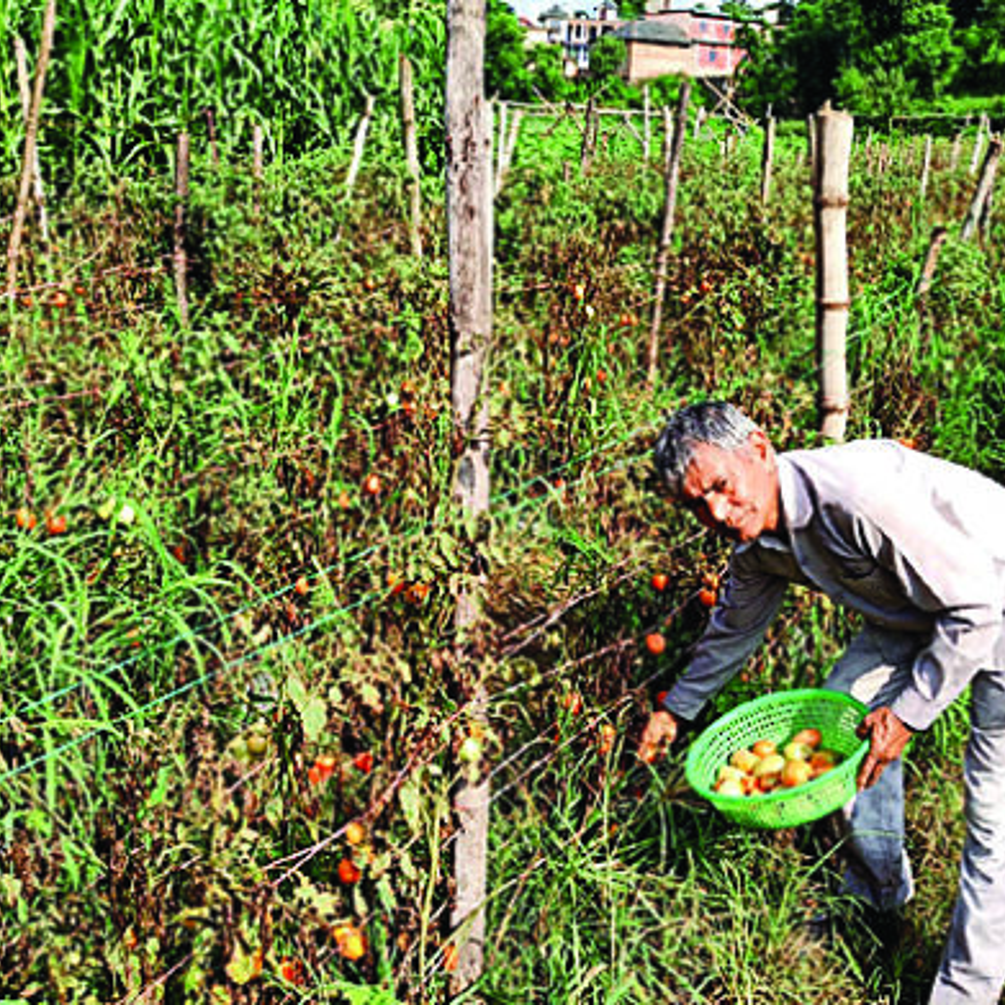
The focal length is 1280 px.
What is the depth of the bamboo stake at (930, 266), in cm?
500.0
